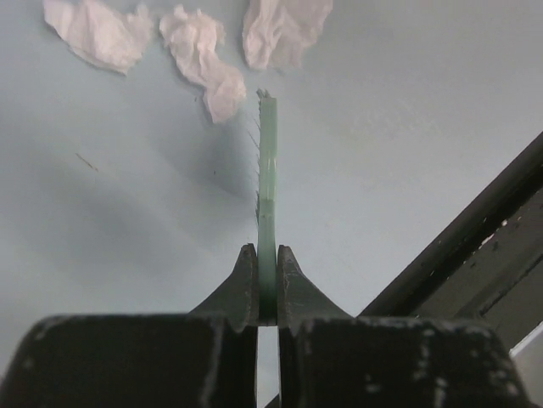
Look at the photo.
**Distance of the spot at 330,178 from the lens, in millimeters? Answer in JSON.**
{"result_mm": 332}

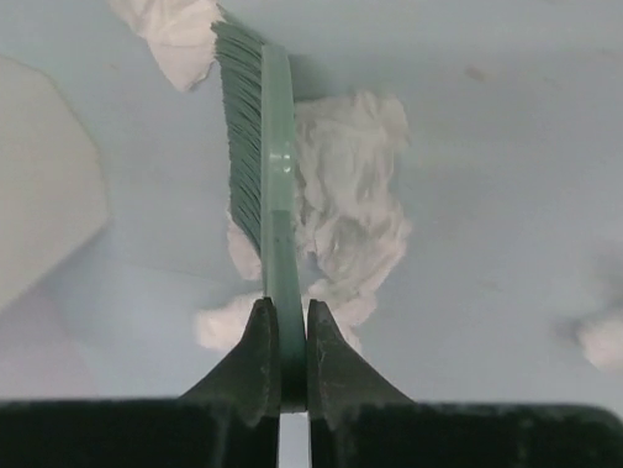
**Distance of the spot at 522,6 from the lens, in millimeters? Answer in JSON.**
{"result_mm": 176}

